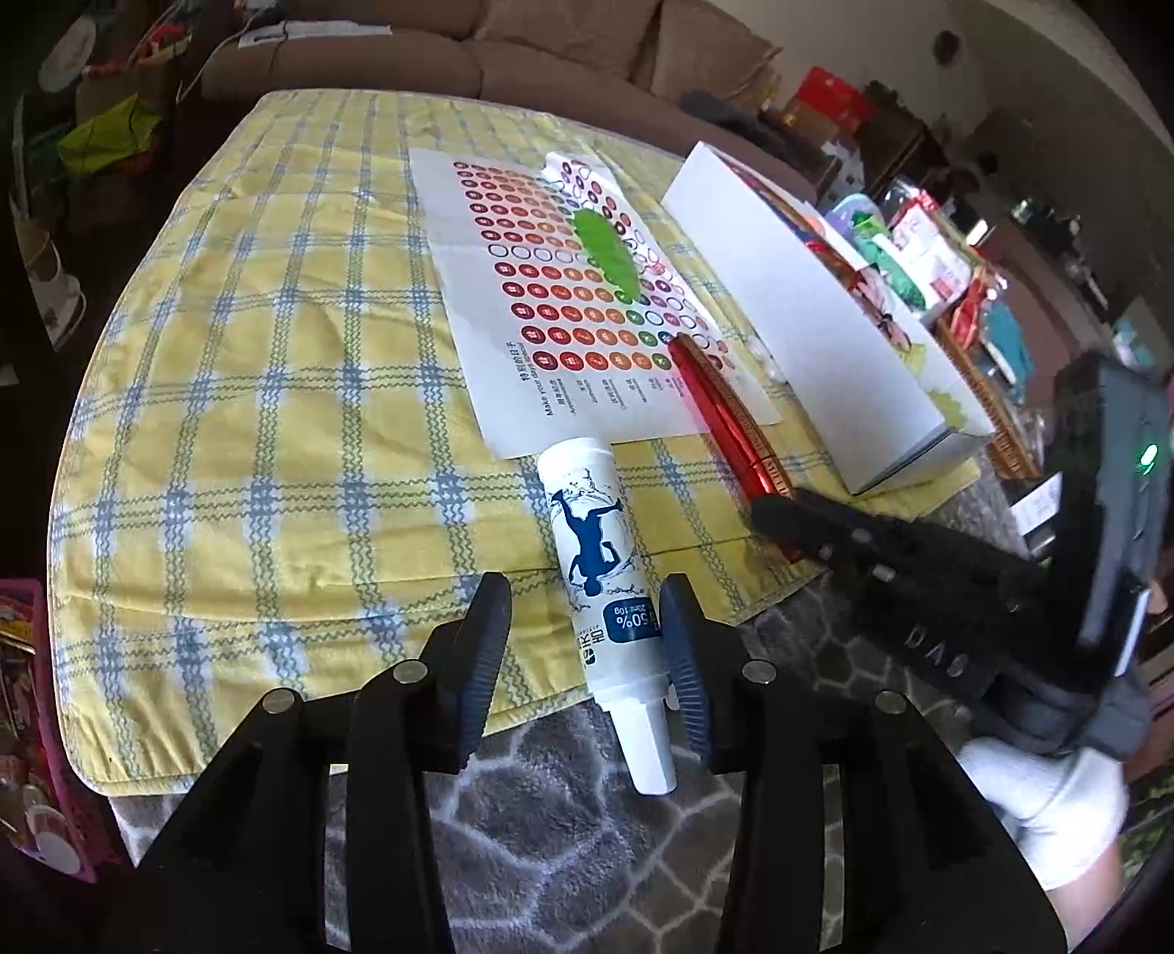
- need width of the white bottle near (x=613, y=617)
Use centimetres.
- In reality, the white bottle near (x=613, y=617) is 2 centimetres wide.
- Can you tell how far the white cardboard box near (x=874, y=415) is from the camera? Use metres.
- The distance from the camera to the white cardboard box near (x=874, y=415) is 0.20 metres.
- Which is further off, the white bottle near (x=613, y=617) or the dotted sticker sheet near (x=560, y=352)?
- When the white bottle near (x=613, y=617) and the dotted sticker sheet near (x=560, y=352) are compared by camera distance, the farther is the dotted sticker sheet.
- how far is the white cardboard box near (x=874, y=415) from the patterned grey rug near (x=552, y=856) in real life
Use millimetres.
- The vector from the patterned grey rug near (x=552, y=856) to the white cardboard box near (x=874, y=415) has a length of 236 millimetres.
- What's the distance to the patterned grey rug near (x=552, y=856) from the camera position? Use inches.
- The distance from the camera to the patterned grey rug near (x=552, y=856) is 3 inches.
